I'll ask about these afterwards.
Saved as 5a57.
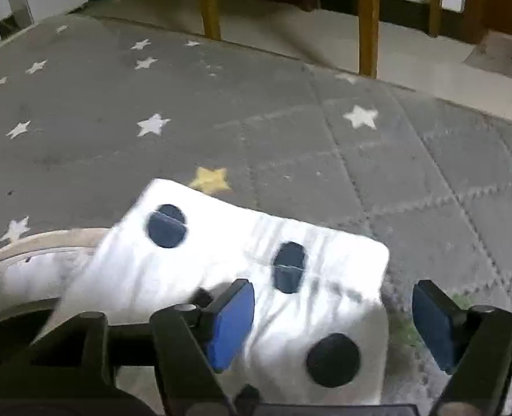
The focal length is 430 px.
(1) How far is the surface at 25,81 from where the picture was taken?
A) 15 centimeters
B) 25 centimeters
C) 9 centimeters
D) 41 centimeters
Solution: D
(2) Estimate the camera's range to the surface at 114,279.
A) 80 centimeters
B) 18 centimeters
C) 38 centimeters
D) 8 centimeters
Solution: B
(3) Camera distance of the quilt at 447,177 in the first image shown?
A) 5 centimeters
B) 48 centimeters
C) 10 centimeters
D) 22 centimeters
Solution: D
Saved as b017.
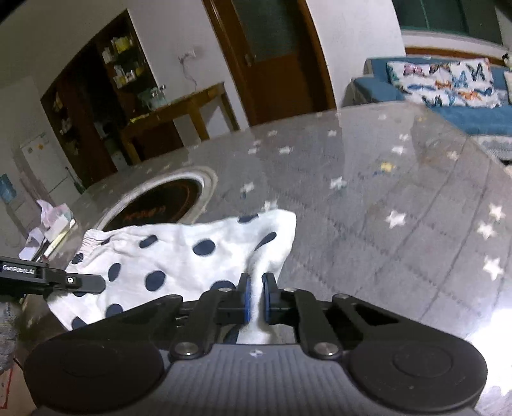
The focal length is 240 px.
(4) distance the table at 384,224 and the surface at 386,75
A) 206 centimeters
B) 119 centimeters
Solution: A
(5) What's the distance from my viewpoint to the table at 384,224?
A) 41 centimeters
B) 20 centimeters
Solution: B
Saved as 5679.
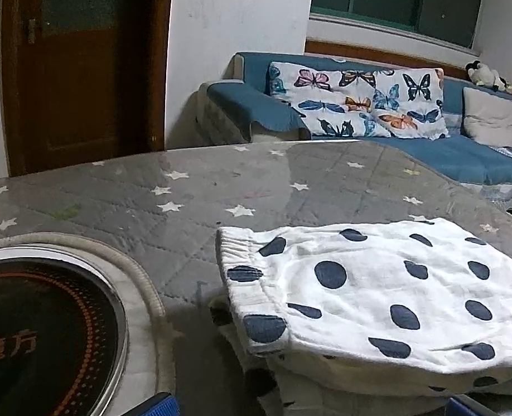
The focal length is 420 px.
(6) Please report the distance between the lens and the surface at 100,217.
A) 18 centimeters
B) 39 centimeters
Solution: B
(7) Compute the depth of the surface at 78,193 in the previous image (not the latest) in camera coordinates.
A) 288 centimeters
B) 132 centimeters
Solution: A
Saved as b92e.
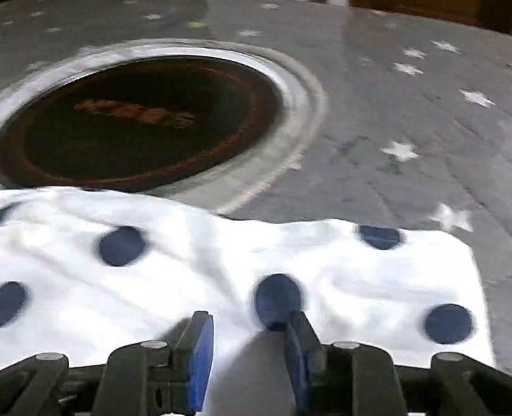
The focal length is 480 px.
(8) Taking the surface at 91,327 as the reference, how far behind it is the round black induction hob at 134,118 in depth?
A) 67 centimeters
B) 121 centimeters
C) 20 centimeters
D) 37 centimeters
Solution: C
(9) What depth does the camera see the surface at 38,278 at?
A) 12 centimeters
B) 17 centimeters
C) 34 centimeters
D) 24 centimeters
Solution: B
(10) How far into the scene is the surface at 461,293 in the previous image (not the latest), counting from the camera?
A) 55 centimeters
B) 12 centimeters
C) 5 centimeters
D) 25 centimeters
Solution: D
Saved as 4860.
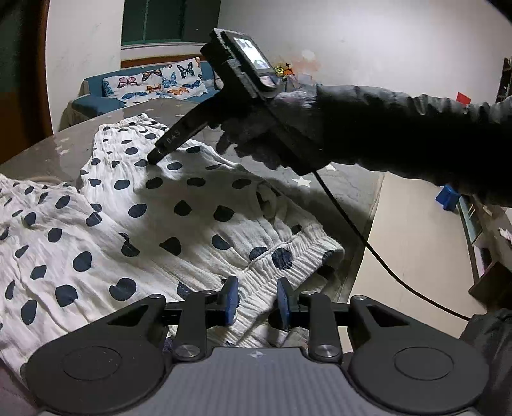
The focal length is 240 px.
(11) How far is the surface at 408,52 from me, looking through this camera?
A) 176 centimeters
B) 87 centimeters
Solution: A
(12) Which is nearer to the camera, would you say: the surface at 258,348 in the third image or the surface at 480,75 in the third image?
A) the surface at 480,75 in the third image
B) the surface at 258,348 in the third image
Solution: B
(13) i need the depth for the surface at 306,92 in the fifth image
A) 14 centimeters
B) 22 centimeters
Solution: B
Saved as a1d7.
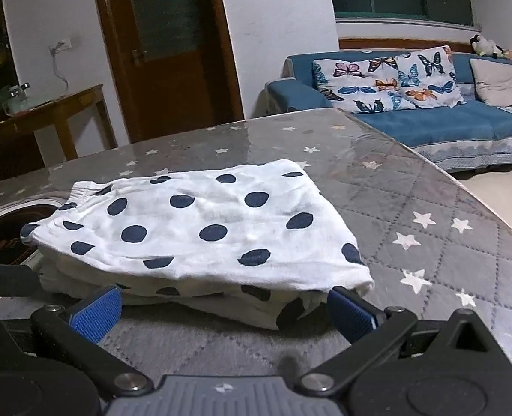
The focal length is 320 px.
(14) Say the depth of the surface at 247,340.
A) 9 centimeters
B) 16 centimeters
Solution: B
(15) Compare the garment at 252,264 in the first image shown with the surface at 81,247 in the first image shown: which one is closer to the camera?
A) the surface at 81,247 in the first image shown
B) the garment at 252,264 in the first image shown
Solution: B
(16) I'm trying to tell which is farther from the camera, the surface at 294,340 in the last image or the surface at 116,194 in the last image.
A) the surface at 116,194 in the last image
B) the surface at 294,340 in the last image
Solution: A
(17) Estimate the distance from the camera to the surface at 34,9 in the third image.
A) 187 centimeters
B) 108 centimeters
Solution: A
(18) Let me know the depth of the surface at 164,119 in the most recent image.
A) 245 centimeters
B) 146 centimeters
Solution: A
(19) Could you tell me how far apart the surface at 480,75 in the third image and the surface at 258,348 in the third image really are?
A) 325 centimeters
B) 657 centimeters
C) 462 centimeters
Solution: A
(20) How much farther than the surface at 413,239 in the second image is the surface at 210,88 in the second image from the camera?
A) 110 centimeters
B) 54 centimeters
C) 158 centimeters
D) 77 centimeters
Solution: C
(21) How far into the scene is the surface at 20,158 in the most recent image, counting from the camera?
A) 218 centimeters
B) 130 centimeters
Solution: A
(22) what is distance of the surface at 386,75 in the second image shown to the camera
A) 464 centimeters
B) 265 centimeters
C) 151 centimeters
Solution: C
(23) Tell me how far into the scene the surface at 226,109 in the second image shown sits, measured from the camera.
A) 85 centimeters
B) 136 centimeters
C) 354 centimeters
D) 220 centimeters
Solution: D
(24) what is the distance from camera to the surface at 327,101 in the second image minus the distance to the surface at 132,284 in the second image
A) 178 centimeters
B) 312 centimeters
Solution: A
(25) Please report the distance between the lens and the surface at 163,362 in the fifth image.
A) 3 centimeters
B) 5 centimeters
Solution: B
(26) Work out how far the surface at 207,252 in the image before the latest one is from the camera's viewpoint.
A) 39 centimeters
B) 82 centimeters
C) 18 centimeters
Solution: C
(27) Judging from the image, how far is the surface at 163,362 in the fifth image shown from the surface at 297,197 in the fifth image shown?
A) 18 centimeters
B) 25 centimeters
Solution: B
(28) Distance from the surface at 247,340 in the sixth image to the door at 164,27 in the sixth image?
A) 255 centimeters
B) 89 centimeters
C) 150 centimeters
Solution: A
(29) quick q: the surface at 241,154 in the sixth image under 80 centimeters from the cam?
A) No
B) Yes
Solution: B
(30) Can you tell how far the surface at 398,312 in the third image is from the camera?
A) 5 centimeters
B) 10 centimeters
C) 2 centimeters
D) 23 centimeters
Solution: D
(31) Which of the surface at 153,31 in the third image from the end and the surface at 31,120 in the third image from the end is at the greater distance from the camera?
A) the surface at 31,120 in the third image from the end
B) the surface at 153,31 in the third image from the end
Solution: B
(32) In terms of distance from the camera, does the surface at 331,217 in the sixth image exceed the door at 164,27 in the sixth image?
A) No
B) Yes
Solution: A
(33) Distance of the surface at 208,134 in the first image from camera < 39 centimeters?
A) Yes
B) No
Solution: A
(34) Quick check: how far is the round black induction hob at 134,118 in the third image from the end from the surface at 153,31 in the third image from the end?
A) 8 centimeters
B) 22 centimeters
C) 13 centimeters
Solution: B
